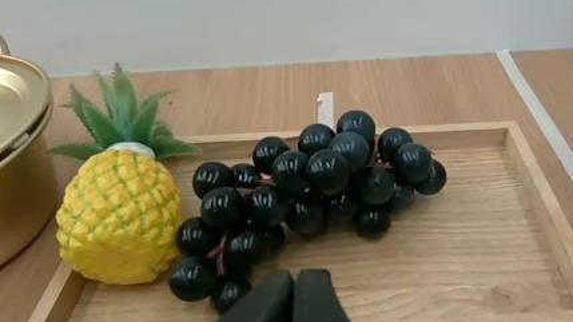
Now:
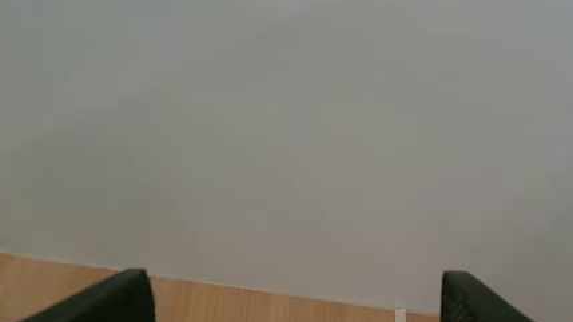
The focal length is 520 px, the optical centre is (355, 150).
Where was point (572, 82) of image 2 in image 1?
out of view
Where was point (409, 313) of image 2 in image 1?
[512, 52]
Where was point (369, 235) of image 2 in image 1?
out of view
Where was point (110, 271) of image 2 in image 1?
[166, 73]
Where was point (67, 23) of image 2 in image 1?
out of view
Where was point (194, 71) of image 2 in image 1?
out of view
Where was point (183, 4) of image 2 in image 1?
out of view
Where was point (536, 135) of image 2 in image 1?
out of view
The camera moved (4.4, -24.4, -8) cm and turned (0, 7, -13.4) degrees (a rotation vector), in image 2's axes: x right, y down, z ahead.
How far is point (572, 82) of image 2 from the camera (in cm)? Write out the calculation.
Same point in image 1: out of view, so can't triangulate
Estimated depth ≈ 41.0 cm
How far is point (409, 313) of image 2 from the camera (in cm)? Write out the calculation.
Same point in image 1: (512, 52)
Lens distortion: small
Corrected for the turn = (512, 52) rotated by (0, -7, 13.4) degrees = (463, 86)
Shift in y = 86 − 313 = -227 px
Pixels from centre = 86 − 150 = -64 px
Depth = (focal length × move down − pixels from centre × move ahead) / shift = (520 × (-24.4) − (-64) × (-8)) / (-227) = (-12688 − 512) / (-227) = -13200 / (-227) = 58.1 cm
